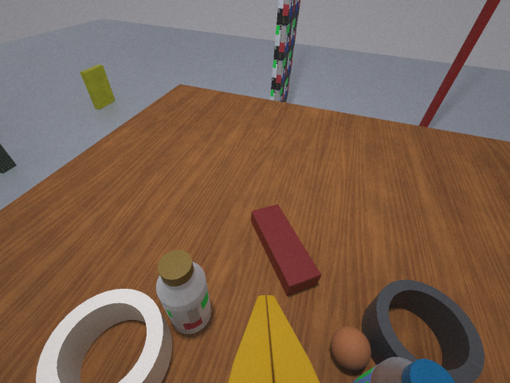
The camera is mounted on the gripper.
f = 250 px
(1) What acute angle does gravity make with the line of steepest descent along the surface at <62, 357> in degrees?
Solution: 1
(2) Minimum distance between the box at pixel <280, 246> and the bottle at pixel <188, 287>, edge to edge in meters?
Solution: 0.094
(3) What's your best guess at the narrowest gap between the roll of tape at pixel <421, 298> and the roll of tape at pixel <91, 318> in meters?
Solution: 0.217
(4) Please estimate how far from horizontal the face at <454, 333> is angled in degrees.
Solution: 90
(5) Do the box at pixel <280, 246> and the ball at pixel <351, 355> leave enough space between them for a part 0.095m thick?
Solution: no
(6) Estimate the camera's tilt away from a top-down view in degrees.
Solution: 46
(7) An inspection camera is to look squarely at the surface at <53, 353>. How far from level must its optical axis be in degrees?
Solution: 89
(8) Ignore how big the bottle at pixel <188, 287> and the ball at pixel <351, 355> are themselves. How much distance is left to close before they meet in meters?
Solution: 0.139
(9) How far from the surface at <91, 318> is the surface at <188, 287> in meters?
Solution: 0.120
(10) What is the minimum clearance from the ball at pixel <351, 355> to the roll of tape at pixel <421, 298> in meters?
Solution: 0.006
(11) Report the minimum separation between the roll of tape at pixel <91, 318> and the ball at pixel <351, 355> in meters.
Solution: 0.172
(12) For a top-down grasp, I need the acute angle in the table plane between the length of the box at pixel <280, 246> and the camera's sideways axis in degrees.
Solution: 69
